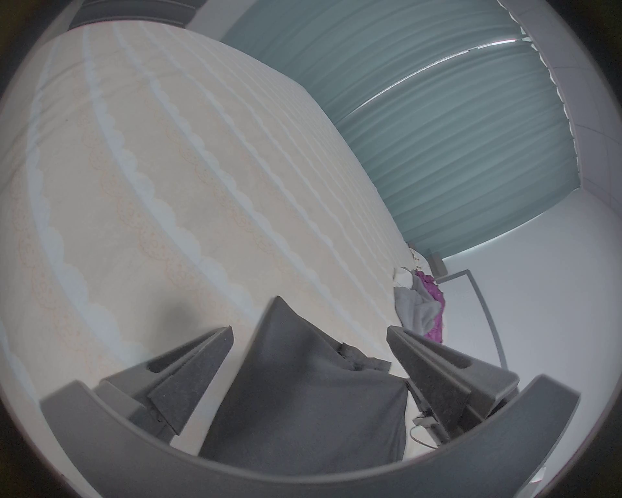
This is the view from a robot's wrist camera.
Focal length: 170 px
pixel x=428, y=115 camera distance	92.0 centimeters
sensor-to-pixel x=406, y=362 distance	6.6 centimeters
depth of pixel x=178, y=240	10.0 centimeters
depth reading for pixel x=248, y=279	13.4 centimeters
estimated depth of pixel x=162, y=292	8.1 centimeters
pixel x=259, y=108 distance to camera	26.3 centimeters
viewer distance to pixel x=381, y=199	107.5 centimeters
